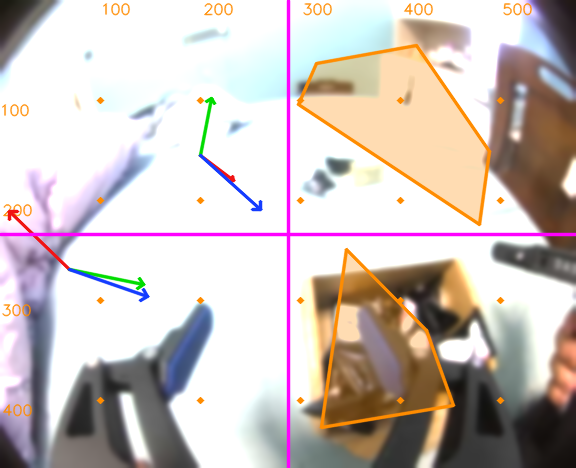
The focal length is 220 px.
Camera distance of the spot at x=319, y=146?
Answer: It's about 47.7 centimetres away.
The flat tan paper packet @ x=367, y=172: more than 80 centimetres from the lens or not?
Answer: no
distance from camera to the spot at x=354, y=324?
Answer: Maybe 18.2 centimetres.
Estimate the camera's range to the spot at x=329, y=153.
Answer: The depth is 45.3 centimetres.
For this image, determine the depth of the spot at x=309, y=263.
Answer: It's 28.6 centimetres away.
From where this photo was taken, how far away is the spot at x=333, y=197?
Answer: Roughly 36.2 centimetres.
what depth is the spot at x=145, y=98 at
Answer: It's roughly 118.8 centimetres from the lens.
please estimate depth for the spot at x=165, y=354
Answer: It's roughly 6.9 centimetres from the lens.
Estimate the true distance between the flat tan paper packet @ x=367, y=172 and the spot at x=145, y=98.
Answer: Straight line: 180.6 centimetres.
